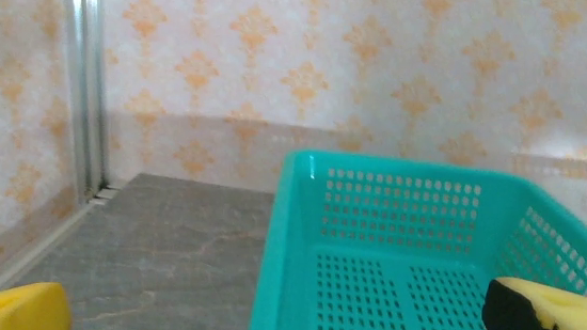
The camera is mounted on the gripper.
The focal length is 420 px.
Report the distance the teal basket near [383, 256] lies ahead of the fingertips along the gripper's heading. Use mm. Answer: 294 mm
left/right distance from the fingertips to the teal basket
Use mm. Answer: right: 119 mm
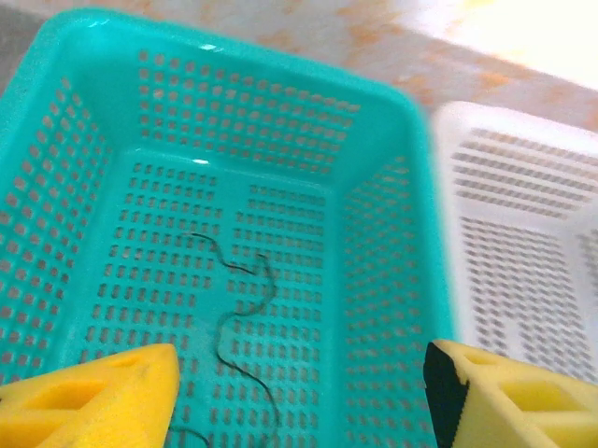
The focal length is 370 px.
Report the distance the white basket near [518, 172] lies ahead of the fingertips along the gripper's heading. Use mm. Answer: 271 mm
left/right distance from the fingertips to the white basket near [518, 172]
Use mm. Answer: right: 209 mm
